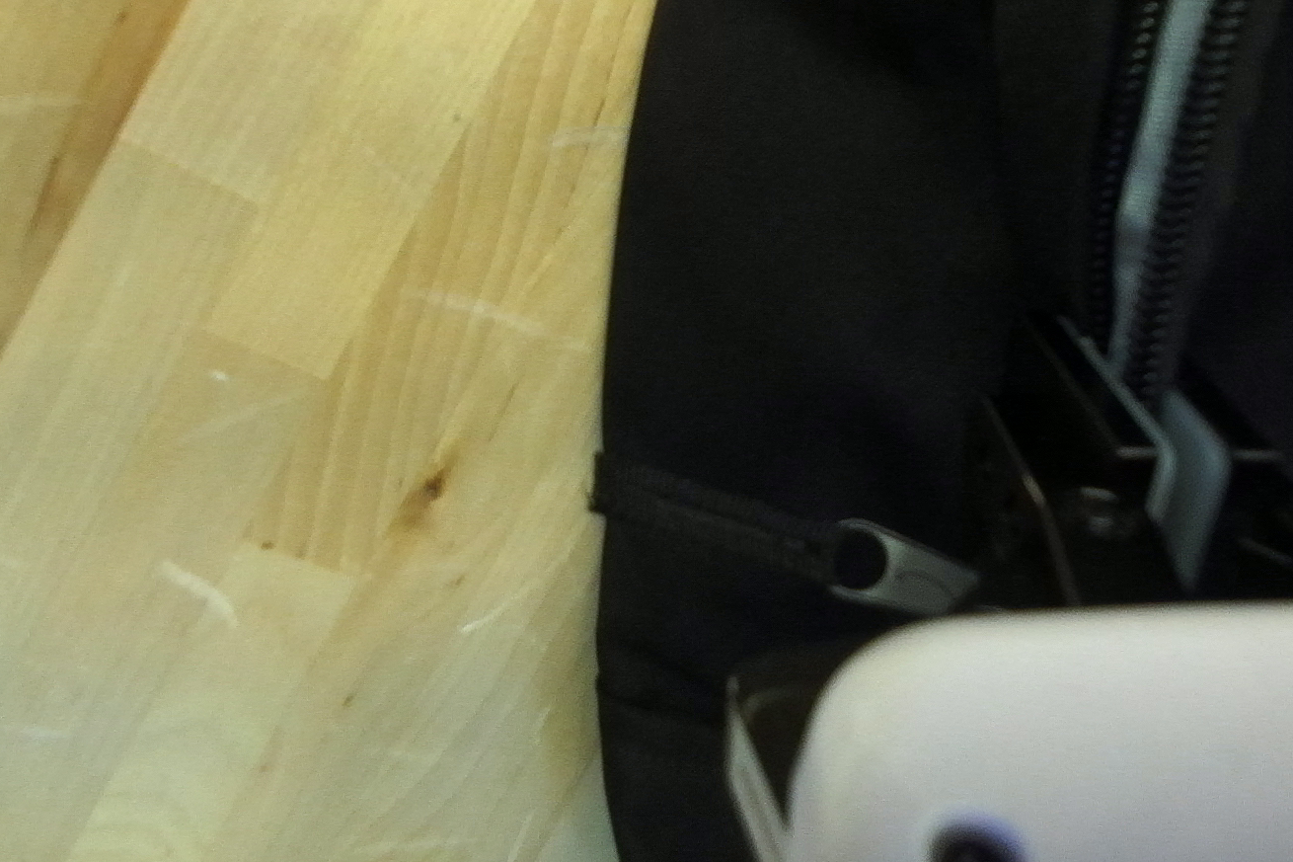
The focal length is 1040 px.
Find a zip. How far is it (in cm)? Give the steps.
Location: (1178, 69)
Opposite edges: (1111, 107), (1216, 133)
Apparent size = √((1216 - 1111)² + (133 - 107)²) = 108 px
Real size ≈ 1.4 cm
Distance from the camera = focal length × real size / apparent size = 1040 × 1.4 / 108 = 13.5 cm
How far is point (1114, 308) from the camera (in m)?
0.146
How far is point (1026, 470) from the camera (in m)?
0.130
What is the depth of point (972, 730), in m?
0.072
